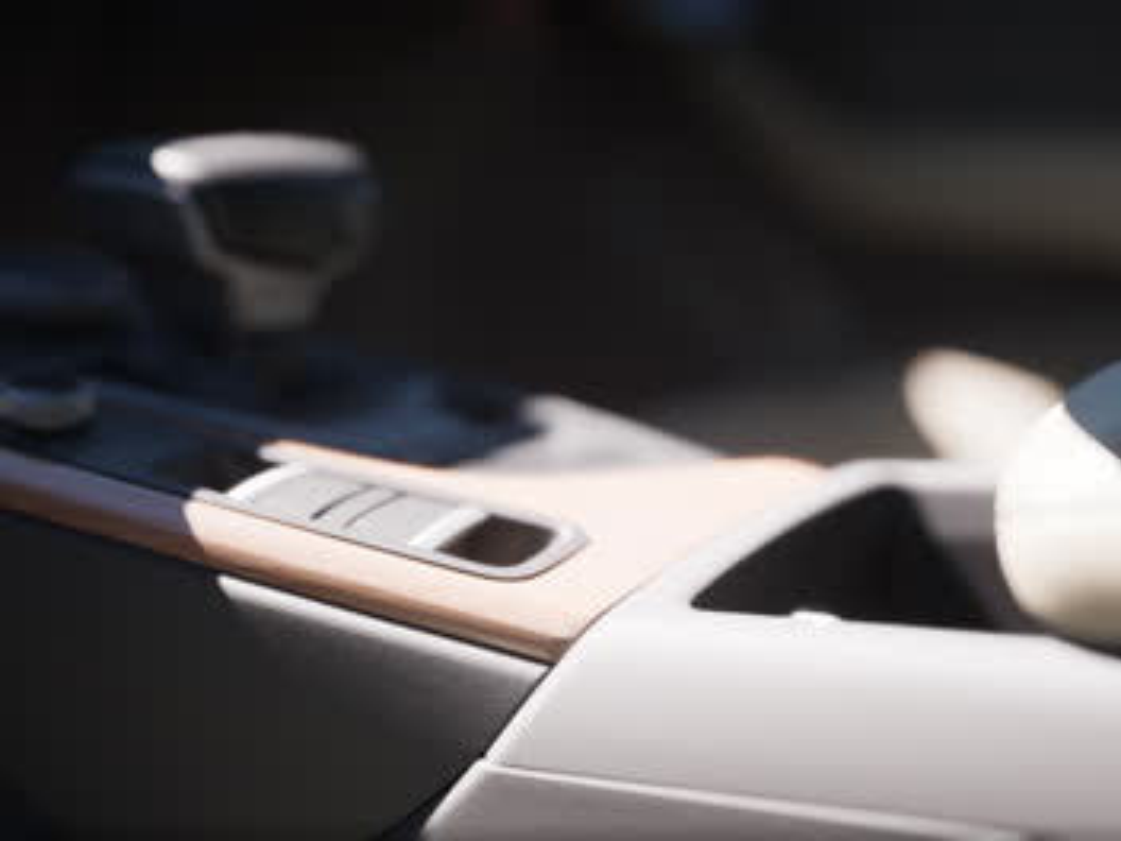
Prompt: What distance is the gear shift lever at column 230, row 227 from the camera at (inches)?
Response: 25.5

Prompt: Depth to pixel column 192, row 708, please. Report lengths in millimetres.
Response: 552

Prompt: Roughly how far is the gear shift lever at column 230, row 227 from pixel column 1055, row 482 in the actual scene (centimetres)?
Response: 27.5

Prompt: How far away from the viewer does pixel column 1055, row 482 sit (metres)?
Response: 0.491

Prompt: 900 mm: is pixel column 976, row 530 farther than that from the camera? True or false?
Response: False.

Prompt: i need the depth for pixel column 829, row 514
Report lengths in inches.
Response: 22.8

